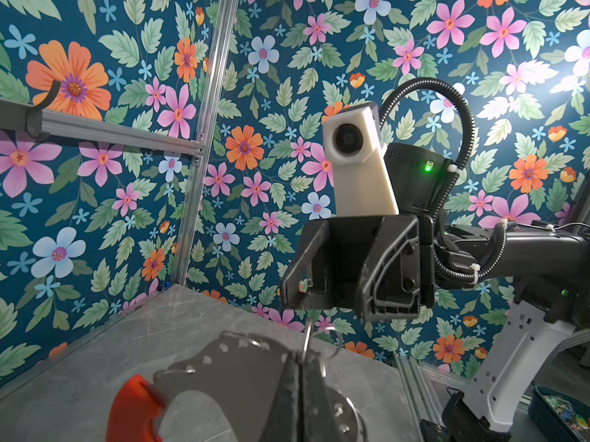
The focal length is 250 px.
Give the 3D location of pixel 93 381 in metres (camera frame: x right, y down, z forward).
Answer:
(-0.351, 0.263, 0.442)

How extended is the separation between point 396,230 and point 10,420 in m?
0.57

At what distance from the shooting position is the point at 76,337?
52.6 cm

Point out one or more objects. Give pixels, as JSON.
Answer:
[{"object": "keyring", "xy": [232, 364]}]

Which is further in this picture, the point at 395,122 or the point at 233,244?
the point at 233,244

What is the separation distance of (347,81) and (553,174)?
566 mm

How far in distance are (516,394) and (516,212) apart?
43.8 cm

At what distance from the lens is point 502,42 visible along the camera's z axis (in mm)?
580

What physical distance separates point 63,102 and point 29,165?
0.10 metres

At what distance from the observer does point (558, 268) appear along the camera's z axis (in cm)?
31.0

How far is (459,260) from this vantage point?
246 millimetres

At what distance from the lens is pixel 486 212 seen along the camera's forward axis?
2.114ft

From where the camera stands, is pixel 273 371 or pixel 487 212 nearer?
pixel 273 371

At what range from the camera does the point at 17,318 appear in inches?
16.31

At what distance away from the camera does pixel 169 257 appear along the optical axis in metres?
0.77

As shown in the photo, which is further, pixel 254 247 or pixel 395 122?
pixel 254 247

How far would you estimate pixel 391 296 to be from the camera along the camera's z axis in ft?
0.56

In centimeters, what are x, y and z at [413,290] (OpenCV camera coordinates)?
(8.3, 4.6, 16.9)
